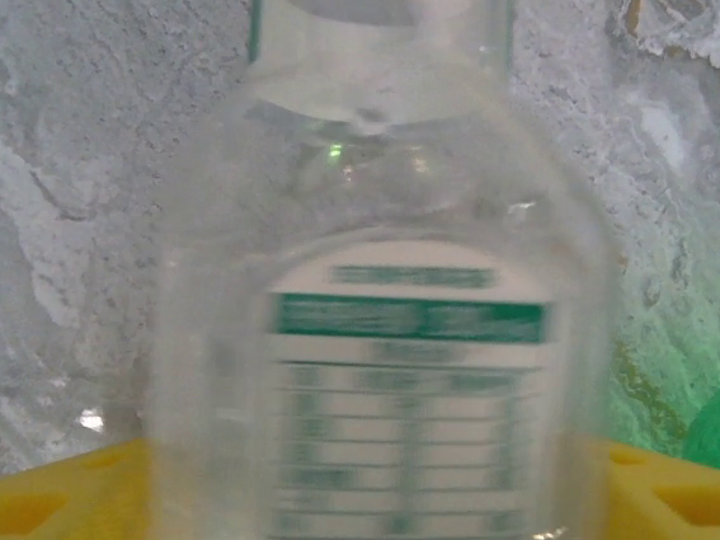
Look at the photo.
estimated 3D distance, the surface at 600,163 to the surface at 307,468:
9.7 cm
Euclidean distance the surface at 5,156 to the surface at 631,399:
15.0 cm
front-most of the surface at 631,399, the surface at 513,300:
the surface at 513,300
the surface at 307,468 z distance from camera:
6.3 cm
range the surface at 10,178 to the surface at 474,414:
9.7 cm
